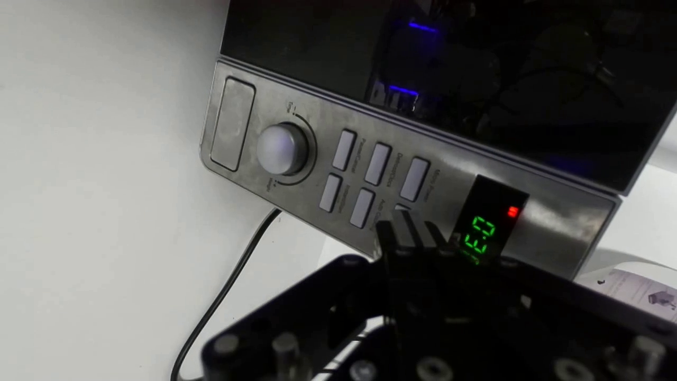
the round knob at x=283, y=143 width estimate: 0.03 m.
